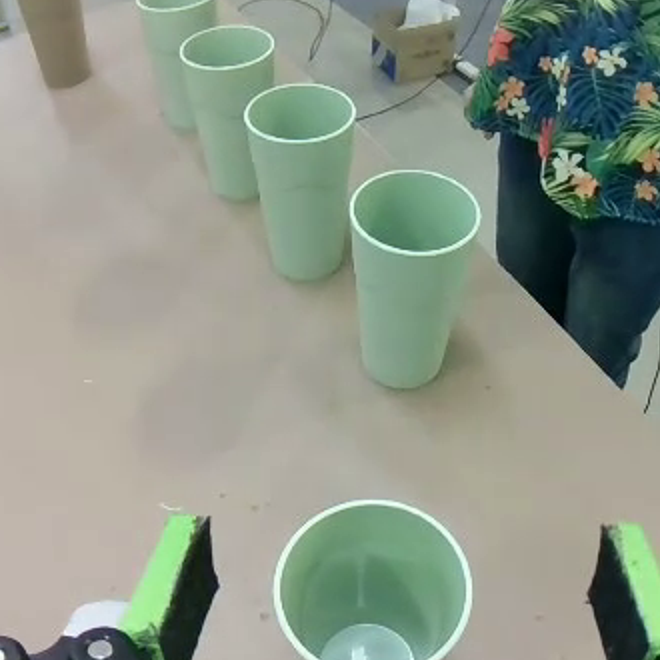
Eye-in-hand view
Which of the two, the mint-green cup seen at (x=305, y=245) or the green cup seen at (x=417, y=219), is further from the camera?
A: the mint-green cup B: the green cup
A
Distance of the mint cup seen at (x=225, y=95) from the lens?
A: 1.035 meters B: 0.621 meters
B
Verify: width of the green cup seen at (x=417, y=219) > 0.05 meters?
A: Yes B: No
A
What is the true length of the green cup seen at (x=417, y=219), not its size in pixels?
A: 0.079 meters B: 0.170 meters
B
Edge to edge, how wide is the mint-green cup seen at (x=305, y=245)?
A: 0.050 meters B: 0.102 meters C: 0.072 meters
C
